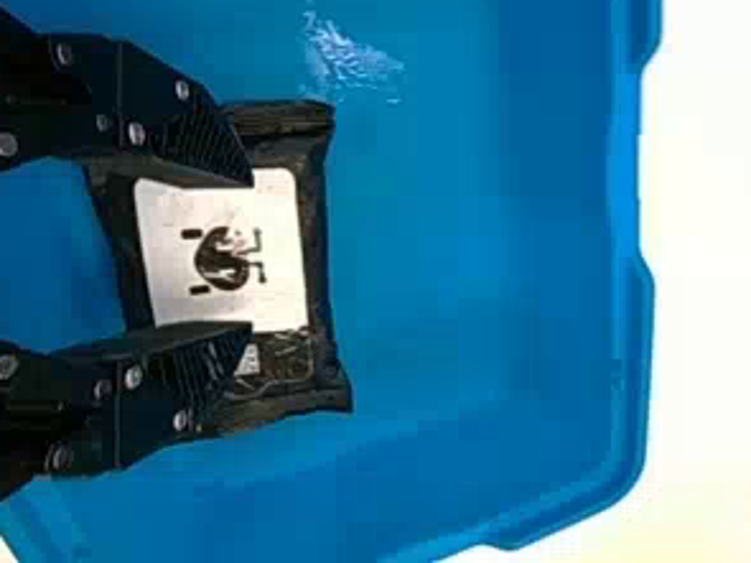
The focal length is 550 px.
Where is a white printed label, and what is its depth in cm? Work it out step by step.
Pixel: (220, 235)
Endpoints: (147, 263), (299, 247)
Size in pixels = sqrt((299 - 147)**2 + (263 - 247)**2) = 153 px
Actual size ~ 5.6 cm
Distance from the camera = focal length * actual size / size in pixels = 550 * 5.6 / 153 = 20.1 cm
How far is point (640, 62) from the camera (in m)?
0.193
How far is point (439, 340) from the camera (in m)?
0.287
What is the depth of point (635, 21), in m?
0.188
